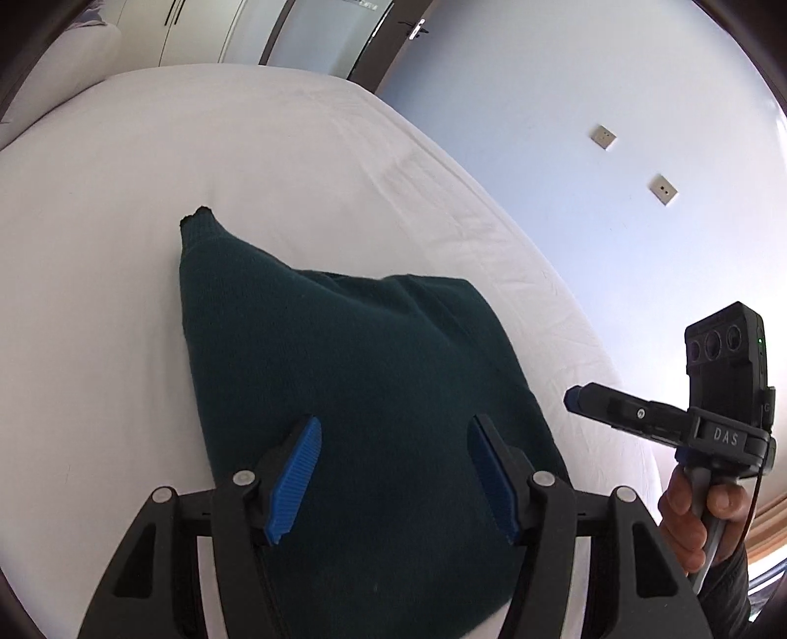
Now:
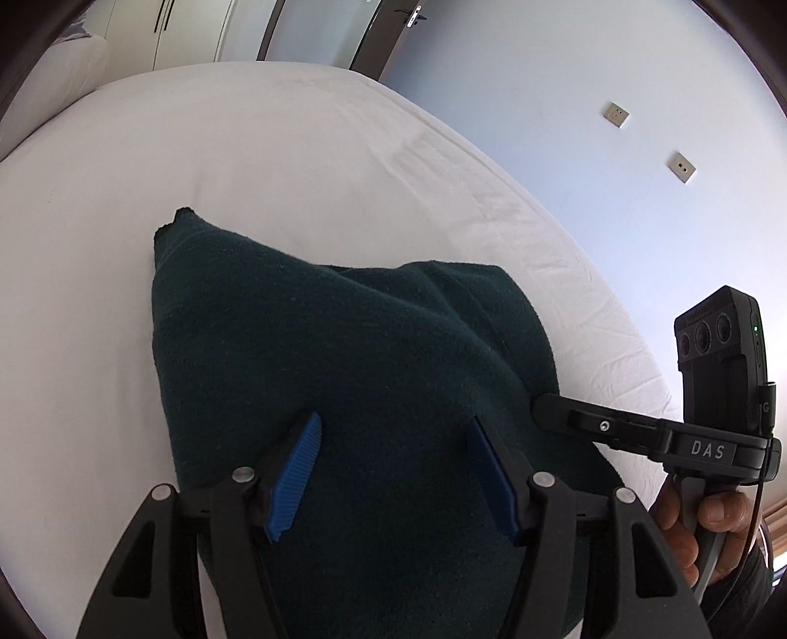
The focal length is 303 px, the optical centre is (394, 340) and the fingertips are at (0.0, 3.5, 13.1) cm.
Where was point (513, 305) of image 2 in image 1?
[478, 314]
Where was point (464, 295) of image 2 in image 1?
[434, 303]
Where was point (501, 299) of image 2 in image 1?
[467, 307]
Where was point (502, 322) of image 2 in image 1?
[468, 326]
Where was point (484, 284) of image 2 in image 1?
[452, 295]
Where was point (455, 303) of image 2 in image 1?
[426, 310]
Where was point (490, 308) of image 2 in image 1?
[457, 315]
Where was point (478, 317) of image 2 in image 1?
[447, 322]
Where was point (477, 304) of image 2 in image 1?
[446, 311]
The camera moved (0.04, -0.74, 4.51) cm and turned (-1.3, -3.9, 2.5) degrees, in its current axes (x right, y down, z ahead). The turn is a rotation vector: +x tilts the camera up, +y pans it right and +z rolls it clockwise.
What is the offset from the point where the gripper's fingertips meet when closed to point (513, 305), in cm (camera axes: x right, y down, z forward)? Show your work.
In image 1: (478, 314)
Lens distortion: too large to triangulate
Depth by eye ≈ 16.5 cm
Right of the camera ≈ 6.9 cm
Down from the camera ≈ -2.0 cm
Offset = (right, down, depth) − fingertips = (6.9, -2.0, 16.5) − (0.0, 3.5, 13.1) = (6.9, -5.5, 3.4) cm
If I closed now, would that point be between the fingertips? no
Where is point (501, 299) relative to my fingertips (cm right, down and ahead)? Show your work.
In image 1: (467, 307)
Lens distortion: too large to triangulate
Depth by eye ≈ 16.3 cm
Right of the camera ≈ 6.1 cm
Down from the camera ≈ -2.4 cm
Offset = (right, down, depth) − fingertips = (6.1, -2.4, 16.3) − (0.0, 3.5, 13.1) = (6.1, -5.9, 3.2) cm
If I closed now, would that point be between the fingertips? no
